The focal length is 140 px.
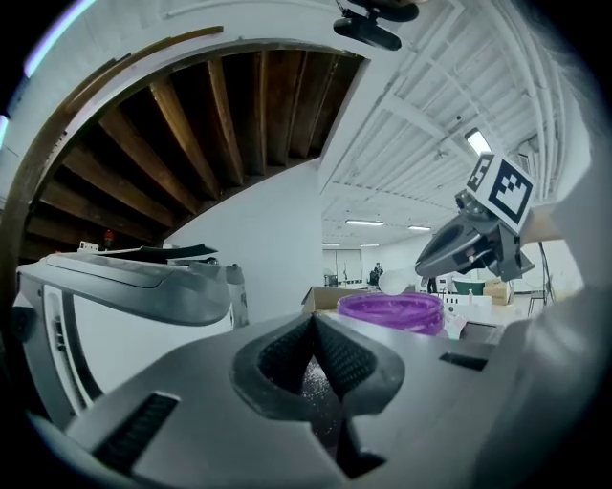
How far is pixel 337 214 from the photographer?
3.738m

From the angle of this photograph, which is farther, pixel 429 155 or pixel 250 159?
pixel 429 155

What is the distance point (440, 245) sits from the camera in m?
0.182

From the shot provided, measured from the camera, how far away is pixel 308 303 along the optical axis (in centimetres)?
94.3

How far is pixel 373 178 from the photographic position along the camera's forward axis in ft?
7.419

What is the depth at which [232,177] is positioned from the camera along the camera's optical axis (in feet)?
3.885

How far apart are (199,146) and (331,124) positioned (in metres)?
1.261

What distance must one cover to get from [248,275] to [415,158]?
8.881 feet

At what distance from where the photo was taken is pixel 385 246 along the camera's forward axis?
5344 millimetres

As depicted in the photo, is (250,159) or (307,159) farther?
(307,159)

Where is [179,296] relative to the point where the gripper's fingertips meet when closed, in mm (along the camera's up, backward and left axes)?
(-39, -79, 233)

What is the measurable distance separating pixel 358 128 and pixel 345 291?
1.499 metres

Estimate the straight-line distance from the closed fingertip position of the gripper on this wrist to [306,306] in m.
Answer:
0.931

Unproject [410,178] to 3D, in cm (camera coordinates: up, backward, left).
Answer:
(116.9, -214.8, -180.4)

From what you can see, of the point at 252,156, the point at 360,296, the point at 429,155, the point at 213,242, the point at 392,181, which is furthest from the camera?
the point at 392,181

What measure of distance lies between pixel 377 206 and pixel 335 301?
116.41 inches

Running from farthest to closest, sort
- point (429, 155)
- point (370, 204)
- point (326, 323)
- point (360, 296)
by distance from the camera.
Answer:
point (370, 204), point (429, 155), point (360, 296), point (326, 323)

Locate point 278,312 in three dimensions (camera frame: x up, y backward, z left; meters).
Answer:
(-0.738, -1.417, 0.329)

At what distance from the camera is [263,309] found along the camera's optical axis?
1.364m

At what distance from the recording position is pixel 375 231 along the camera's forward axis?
14.497 ft

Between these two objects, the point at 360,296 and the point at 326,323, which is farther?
the point at 360,296

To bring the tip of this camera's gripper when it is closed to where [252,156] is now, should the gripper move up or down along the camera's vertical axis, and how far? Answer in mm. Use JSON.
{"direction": "up", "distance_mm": 843}

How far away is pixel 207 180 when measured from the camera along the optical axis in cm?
100.2

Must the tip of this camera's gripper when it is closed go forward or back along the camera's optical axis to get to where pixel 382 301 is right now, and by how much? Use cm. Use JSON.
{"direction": "forward", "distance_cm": 15.5}

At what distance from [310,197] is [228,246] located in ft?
3.471

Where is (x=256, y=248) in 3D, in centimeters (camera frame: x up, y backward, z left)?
(-5.7, -140.3, 53.6)

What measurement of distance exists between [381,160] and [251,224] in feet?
6.557
